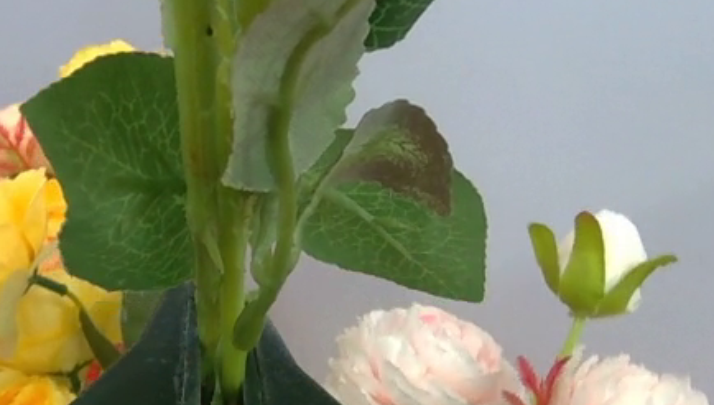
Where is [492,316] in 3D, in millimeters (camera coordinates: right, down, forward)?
(113, 98, 632)

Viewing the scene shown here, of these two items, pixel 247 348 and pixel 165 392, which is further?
pixel 247 348

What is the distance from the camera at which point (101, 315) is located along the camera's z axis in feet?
0.78

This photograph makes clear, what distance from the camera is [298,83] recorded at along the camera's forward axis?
85 mm

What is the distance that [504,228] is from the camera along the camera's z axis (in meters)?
0.58

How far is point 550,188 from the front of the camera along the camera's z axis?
55.9 cm

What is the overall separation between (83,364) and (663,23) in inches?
16.41

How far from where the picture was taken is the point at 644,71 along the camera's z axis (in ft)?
1.66

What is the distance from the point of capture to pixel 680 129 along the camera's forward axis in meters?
0.53

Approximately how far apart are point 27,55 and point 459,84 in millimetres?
329

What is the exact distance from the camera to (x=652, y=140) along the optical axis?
0.53 metres

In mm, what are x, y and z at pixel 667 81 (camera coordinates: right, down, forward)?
(200, -79, 509)

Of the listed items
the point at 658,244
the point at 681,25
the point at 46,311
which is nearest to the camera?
the point at 46,311

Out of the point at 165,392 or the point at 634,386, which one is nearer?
the point at 165,392

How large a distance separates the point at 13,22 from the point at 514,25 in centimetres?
36.3

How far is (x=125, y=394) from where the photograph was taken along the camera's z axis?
0.09 meters

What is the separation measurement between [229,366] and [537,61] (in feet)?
1.45
